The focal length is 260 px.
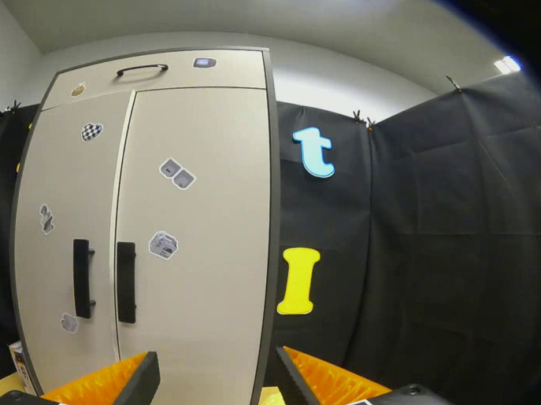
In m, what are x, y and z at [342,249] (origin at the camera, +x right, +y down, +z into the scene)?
(0.337, 0.229, 1.099)

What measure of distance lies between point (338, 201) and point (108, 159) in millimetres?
988

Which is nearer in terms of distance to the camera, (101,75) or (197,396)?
(197,396)

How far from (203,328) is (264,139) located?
0.36 metres

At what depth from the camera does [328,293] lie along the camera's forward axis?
1.04 metres

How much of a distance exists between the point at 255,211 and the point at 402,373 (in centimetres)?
101.5

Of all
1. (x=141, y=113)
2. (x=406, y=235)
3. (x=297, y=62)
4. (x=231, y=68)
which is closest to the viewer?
(x=141, y=113)

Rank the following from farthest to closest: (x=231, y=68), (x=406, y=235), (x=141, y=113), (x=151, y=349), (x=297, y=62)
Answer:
(x=297, y=62)
(x=406, y=235)
(x=231, y=68)
(x=141, y=113)
(x=151, y=349)

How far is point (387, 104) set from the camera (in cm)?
155.8

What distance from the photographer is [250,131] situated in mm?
413

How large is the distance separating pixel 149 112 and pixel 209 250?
281 mm

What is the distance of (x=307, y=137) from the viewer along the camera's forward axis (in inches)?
45.42

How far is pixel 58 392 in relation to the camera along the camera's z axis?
0.153 feet

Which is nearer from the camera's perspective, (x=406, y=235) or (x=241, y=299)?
(x=241, y=299)

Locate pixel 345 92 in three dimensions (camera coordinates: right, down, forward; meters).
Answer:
(0.514, -0.804, 1.434)

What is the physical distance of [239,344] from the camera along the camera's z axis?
0.34 metres

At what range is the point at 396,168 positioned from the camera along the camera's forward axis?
3.581 ft

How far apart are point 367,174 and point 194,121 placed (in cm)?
105.8

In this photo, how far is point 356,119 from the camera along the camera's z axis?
1333mm

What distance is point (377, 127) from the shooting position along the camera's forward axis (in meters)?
1.25

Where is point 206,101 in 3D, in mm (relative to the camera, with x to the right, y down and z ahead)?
(-100, -207, 404)

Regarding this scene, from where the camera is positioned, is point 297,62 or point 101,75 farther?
point 297,62

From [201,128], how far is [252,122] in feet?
0.29
